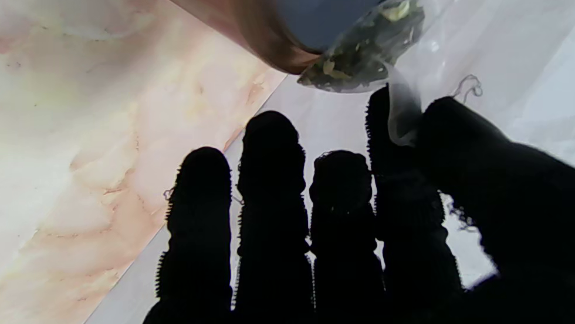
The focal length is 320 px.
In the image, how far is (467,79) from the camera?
33.2cm

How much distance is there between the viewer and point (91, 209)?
0.991 feet

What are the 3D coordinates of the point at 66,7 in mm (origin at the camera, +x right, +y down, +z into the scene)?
(-129, -91, 200)

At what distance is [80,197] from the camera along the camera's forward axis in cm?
28.7

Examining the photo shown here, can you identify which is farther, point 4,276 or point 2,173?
point 4,276

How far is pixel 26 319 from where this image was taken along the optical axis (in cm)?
31.9

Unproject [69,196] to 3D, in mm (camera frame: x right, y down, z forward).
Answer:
(-172, 27, 278)

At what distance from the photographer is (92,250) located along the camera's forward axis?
0.332m

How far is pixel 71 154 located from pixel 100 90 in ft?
0.178

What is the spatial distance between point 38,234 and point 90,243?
52 millimetres

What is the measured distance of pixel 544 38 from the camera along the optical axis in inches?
12.30

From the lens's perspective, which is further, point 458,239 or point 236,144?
point 236,144

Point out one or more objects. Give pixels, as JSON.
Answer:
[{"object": "tea bag", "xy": [367, 49]}]

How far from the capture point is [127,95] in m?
0.263

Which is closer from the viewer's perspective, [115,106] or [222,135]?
[115,106]

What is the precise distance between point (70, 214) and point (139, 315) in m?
0.131

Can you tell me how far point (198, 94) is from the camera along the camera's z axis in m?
0.314

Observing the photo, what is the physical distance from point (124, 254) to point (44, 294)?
0.070 metres
